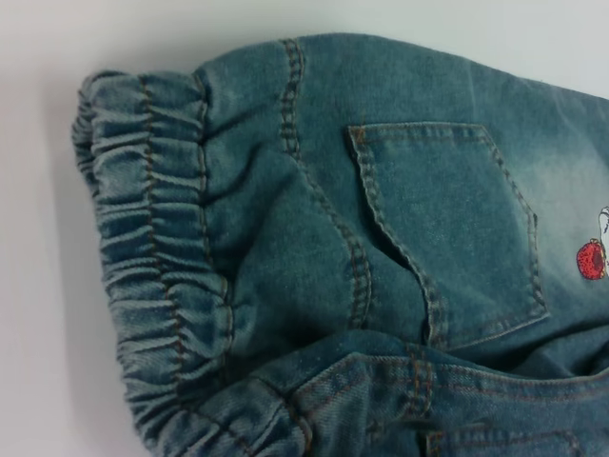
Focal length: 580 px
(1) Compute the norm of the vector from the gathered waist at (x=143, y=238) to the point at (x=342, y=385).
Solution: 0.08 metres
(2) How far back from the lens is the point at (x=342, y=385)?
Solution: 0.20 metres
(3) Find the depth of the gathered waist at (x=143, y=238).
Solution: 0.19 metres
